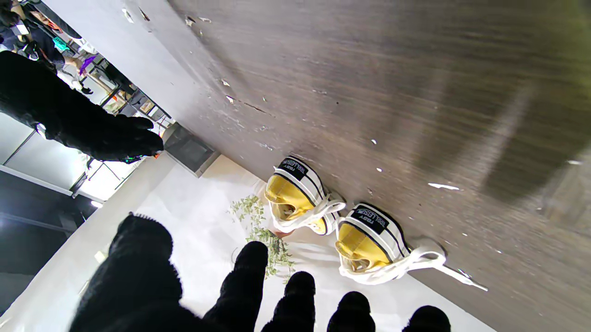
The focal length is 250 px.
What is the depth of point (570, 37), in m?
0.063
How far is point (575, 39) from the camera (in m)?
0.062
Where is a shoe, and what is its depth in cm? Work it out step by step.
Position in the image: (304, 206)
Edges: (276, 227), (321, 182)
Apparent span = √((321 − 276)² + (227 − 182)²) = 64 px
True span ≈ 9.4 cm
Depth = focal length × true span ÷ apparent span = 250 × 9.4 ÷ 64 = 36.7 cm
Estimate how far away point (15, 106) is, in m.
0.252
